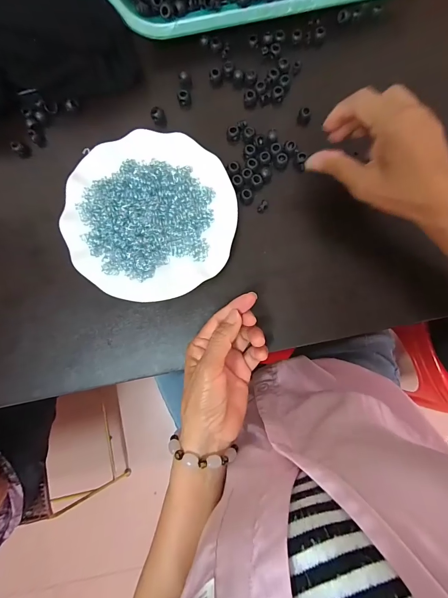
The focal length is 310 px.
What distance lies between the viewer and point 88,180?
333mm

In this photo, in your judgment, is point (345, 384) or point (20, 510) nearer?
point (345, 384)

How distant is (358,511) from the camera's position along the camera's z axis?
19.2 centimetres

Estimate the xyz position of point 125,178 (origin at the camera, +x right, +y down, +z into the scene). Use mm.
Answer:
(-110, -137, 335)

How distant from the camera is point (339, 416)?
325 millimetres

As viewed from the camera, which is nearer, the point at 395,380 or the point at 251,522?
the point at 251,522

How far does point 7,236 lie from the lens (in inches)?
13.31

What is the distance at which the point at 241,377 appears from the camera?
32.4cm

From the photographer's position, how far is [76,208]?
0.333 metres

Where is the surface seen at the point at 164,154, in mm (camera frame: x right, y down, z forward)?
(-68, -166, 338)

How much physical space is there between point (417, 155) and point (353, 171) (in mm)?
49

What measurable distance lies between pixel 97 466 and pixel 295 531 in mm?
886

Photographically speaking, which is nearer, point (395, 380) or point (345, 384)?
point (345, 384)

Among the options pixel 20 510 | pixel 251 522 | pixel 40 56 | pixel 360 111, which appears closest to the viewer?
pixel 251 522

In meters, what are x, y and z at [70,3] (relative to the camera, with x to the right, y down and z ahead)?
(-0.163, -0.315, 0.304)

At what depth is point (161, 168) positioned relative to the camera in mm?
335

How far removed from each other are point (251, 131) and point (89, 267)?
23.8 cm

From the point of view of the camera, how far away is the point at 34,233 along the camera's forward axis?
338 millimetres

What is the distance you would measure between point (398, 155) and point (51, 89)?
38.0 centimetres

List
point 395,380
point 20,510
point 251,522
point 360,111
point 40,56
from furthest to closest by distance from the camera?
point 20,510, point 395,380, point 40,56, point 360,111, point 251,522

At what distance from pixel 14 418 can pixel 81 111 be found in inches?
23.09

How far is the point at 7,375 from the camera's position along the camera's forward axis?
1.155ft

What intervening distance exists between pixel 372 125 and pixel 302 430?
277 millimetres
